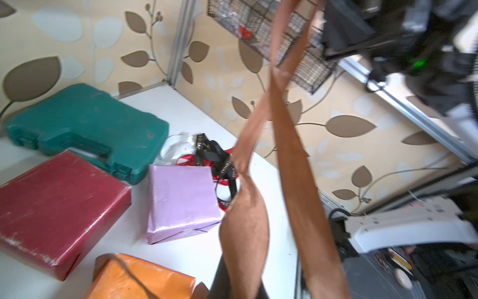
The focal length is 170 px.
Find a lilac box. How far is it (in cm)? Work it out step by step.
Position in the image: (185, 214)
Edge pixels: (150, 204), (218, 206)
Size in the image = sqrt((218 - 150)^2 + (206 - 204)^2) = 68 px
Real size ≈ 13.5 cm
Depth = focal length * real size / size in the image = 170 * 13.5 / 68 = 33.8 cm
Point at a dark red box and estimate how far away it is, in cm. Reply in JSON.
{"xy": [63, 202], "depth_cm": 25.3}
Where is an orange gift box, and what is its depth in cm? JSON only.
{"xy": [128, 277], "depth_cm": 23.5}
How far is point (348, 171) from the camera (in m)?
0.676
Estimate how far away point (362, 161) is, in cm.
63.9
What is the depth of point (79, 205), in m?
0.261
